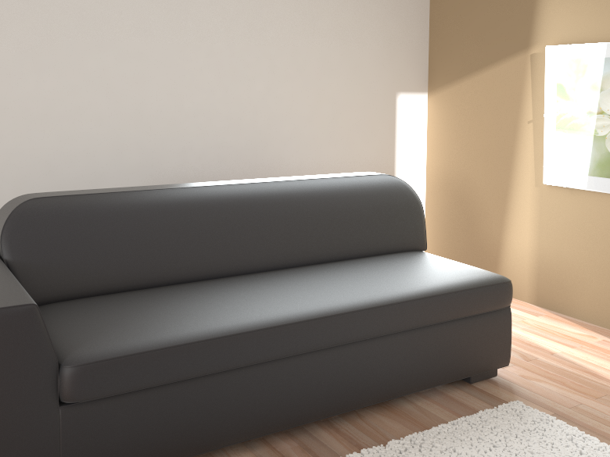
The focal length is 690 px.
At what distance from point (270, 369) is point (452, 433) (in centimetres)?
72

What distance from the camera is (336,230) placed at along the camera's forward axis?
334cm

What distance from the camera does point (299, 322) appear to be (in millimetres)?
2541

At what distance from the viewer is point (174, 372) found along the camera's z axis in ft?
7.53

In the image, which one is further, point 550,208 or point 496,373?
point 550,208

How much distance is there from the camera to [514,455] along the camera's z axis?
255 cm

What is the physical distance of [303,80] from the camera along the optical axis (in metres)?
4.29

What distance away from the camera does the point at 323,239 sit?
129 inches

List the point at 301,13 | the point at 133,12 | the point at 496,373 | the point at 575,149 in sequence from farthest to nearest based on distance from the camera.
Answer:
the point at 301,13, the point at 575,149, the point at 133,12, the point at 496,373

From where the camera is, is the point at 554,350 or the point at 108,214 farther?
the point at 554,350

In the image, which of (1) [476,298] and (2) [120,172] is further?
(2) [120,172]

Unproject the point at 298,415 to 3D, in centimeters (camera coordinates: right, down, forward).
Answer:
(-3, 67, 264)

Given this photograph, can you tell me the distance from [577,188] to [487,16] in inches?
49.3

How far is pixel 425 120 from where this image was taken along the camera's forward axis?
4909 mm

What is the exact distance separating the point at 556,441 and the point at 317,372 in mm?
882

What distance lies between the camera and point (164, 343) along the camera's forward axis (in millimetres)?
2281

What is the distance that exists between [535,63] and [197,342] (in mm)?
2830

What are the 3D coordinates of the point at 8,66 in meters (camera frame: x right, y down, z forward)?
(-1.49, -0.81, 3.33)

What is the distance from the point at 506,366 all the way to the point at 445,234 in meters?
1.62

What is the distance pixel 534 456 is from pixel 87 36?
2805mm

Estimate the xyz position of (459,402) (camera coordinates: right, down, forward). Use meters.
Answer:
(0.64, 0.71, 3.01)

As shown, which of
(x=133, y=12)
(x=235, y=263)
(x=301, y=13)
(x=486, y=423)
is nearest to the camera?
(x=486, y=423)

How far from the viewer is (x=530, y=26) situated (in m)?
4.08
